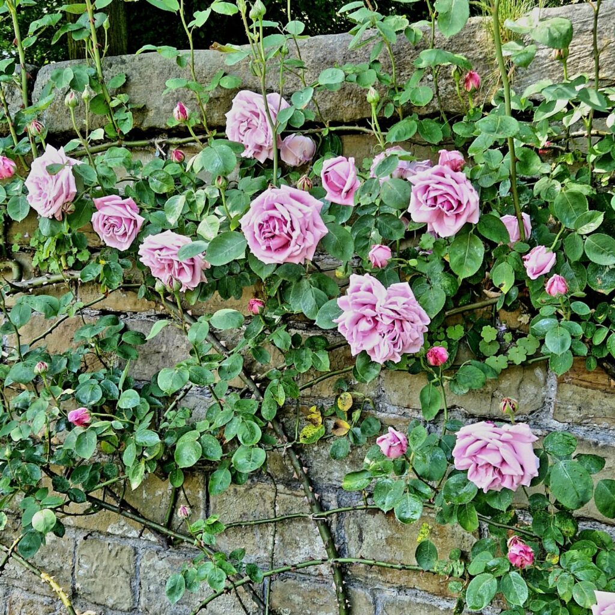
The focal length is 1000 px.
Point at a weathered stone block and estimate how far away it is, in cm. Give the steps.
Location: (106, 573)
Edge pixels: (87, 539), (124, 610)
Apparent size = √((124 - 87)² + (610 - 539)²) = 80 px
Physical size ≈ 12.8 cm
Distance from the camera = focal length · physical size / apparent size = 1000 · 12.8 / 80 = 160.0 cm
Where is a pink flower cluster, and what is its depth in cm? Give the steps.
Location: (381, 319)
Edge pixels: (344, 296), (421, 345)
Apparent size = √((421 - 344)² + (345 - 296)²) = 91 px
Physical size ≈ 11.5 cm
Distance from the camera = focal length · physical size / apparent size = 1000 · 11.5 / 91 = 126.4 cm
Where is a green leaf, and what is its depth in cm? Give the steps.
Location: (466, 255)
Edge pixels: (462, 278), (469, 234)
Apparent size = √((469 - 462)² + (278 - 234)²) = 45 px
Physical size ≈ 5.7 cm
Distance from the camera = focal length · physical size / apparent size = 1000 · 5.7 / 45 = 126.7 cm
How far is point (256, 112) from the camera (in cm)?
138.0
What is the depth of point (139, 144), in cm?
153.0
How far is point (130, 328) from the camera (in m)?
1.573
